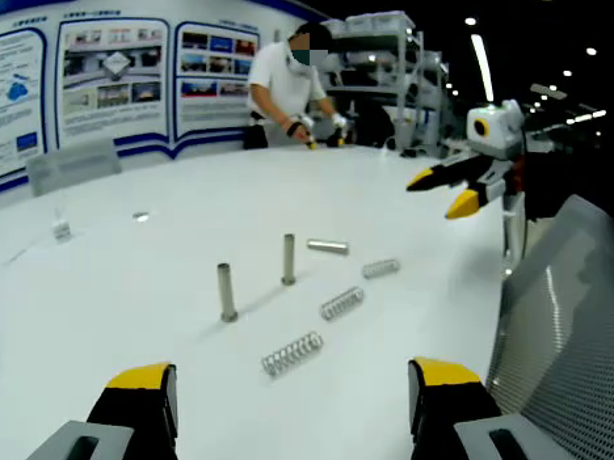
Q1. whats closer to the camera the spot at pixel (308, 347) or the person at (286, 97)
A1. the spot at pixel (308, 347)

